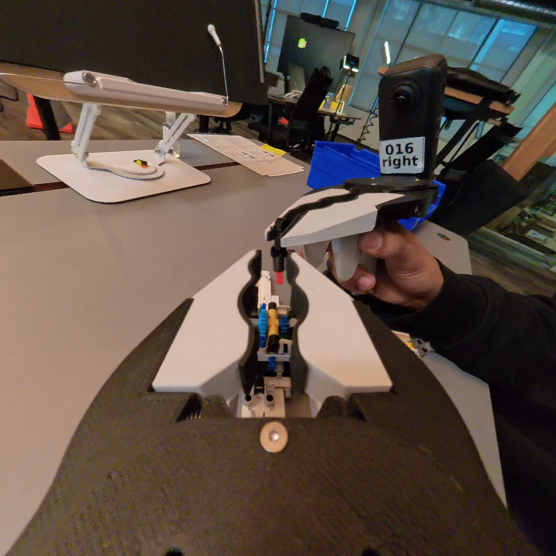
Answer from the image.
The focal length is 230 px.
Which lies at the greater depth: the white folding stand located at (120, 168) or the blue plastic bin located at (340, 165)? The blue plastic bin
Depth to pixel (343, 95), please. 143.8 inches
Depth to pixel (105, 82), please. 9.5 inches
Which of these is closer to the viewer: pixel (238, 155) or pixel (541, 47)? Pixel (238, 155)
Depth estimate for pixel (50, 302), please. 7.9 inches
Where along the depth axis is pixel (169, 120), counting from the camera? 18.7 inches
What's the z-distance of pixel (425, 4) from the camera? 184.5 inches
